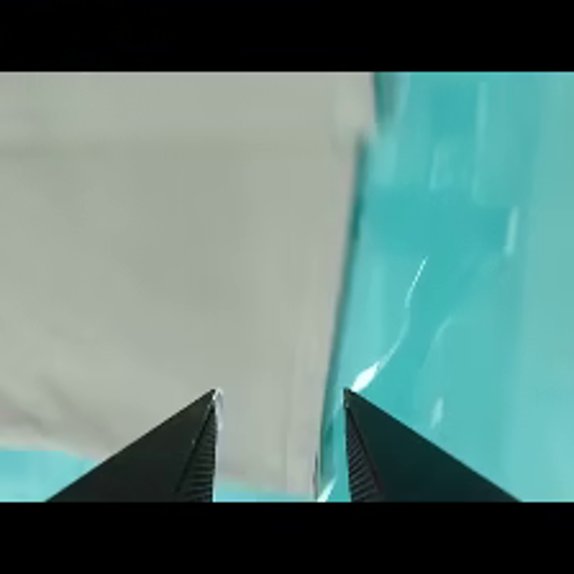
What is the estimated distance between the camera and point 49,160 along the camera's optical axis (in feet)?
1.03

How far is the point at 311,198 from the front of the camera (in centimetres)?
28.3

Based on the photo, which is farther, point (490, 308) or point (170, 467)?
point (490, 308)

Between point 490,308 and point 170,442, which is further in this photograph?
point 490,308

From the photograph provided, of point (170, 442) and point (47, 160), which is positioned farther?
point (47, 160)

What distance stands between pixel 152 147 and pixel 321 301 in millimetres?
116

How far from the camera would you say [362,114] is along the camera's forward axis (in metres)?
0.27

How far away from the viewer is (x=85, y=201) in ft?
1.03

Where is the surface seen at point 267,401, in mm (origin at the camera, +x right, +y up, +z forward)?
(10, -44, 314)

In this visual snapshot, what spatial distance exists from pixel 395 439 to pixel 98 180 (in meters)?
0.23

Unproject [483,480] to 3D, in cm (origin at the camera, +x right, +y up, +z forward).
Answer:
(4.3, -3.0, 10.9)

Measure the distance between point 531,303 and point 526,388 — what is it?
1.62 inches

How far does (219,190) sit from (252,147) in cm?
2.7

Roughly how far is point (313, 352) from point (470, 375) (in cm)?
7.7

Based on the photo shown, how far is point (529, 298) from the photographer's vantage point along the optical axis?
10.82 inches

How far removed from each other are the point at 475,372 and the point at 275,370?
0.10 m

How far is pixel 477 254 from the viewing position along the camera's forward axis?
0.27 metres

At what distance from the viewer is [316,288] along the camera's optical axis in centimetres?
29.3

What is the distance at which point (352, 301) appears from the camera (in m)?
0.29

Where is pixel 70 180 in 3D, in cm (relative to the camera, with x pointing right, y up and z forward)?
(-9.5, 7.4, 31.4)

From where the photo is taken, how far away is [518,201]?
0.869ft
